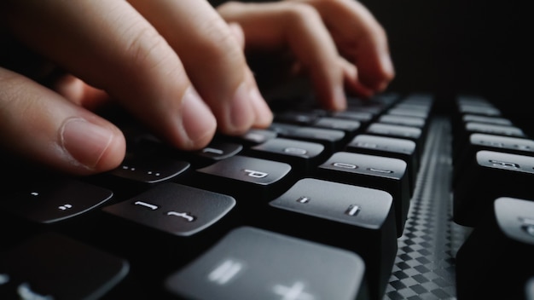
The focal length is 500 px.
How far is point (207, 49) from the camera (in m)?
0.086
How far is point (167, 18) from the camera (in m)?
0.085
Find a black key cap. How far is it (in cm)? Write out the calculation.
Position in the image: (174, 208)
Opposite edges: (104, 210), (234, 204)
Size in pixels = √((234 − 104)² + (210 − 204)²) = 130 px
Real size ≈ 1.5 cm
Depth = focal length × real size / size in pixels = 500 × 1.5 / 130 = 5.8 cm
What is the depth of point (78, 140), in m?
0.069
